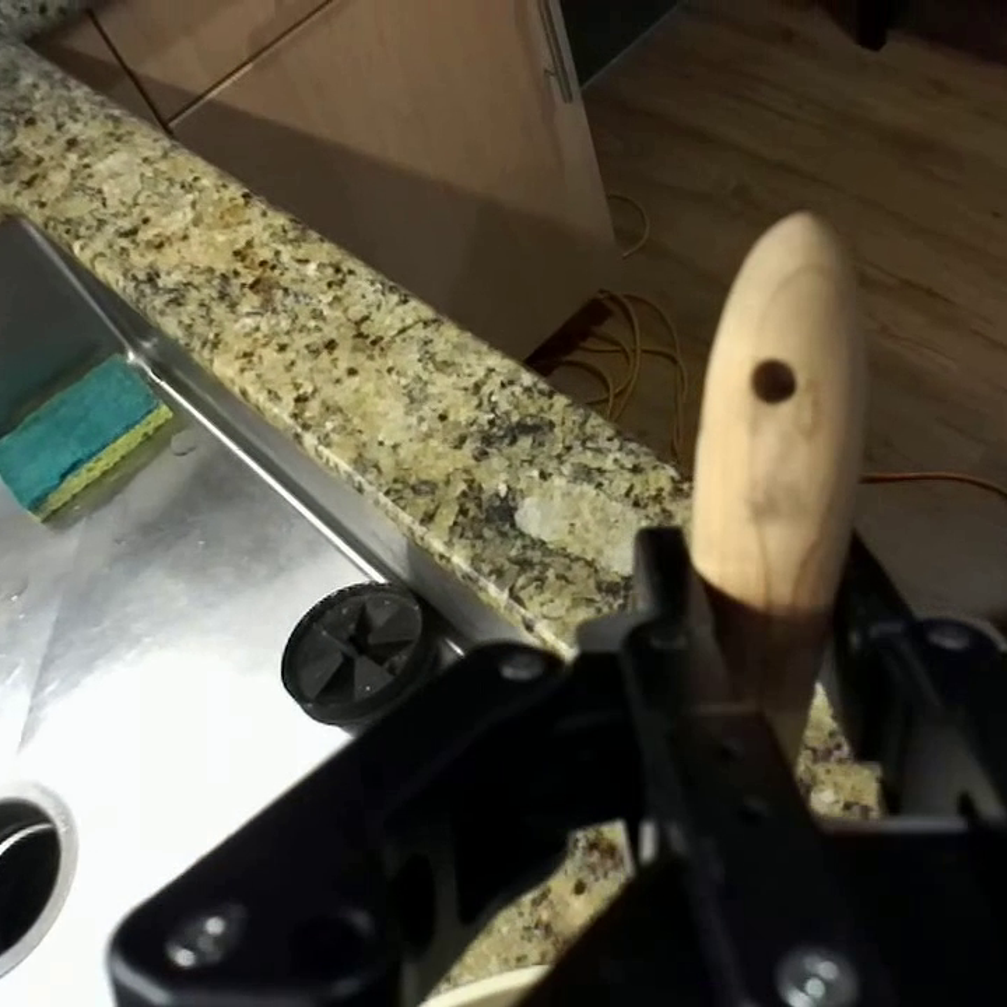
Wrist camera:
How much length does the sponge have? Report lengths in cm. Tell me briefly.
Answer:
It measures roughly 11.3 cm.
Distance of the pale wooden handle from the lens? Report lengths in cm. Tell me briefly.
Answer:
It's about 13.7 cm away.
